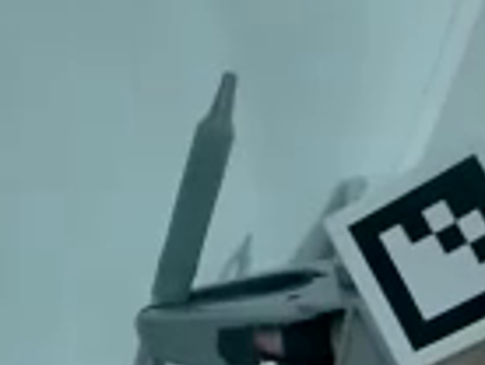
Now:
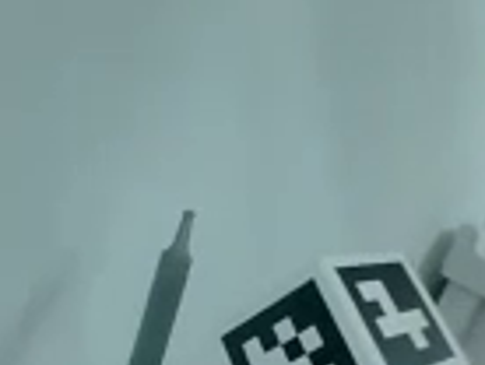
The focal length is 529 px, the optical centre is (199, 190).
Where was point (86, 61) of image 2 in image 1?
[53, 69]
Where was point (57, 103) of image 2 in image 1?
[38, 93]
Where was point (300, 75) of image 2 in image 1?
[192, 69]
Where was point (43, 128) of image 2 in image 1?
[31, 107]
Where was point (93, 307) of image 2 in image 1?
[65, 215]
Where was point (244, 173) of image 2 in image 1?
[158, 132]
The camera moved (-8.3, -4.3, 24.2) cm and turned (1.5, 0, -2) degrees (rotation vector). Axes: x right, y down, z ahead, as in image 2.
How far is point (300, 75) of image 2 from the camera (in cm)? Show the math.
Match in image 1: (192, 69)
Lens distortion: small
Without the rotation = (192, 69) rotated by (-1.5, 0, 2) degrees = (196, 83)
Parallax in x = 196 - 300 = -104 px
Pixels from centre = 196 - 199 = -3 px
Depth = (focal length * move right - pixels from centre * move ahead) / parallax = (529 * (-8.3) - (-3) * 24.2) / (-104) = (-4390.7 - (-72.6)) / (-104) = -4318.1 / (-104) = 41.5 cm
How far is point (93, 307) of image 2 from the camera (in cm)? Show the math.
Match in image 1: (65, 215)
Lens distortion: small
Without the rotation = (65, 215) rotated by (-1.5, 0, 2) degrees = (64, 224)
Parallax in y = 224 - 307 = -83 px
Pixels from centre = 224 - 190 = 34 px
Depth = (focal length * move down - pixels from centre * move ahead) / parallax = (529 * (-4.3) - 34 * 24.2) / (-83) = (-2274.7 - 822.8) / (-83) = -3097.5 / (-83) = 37.3 cm
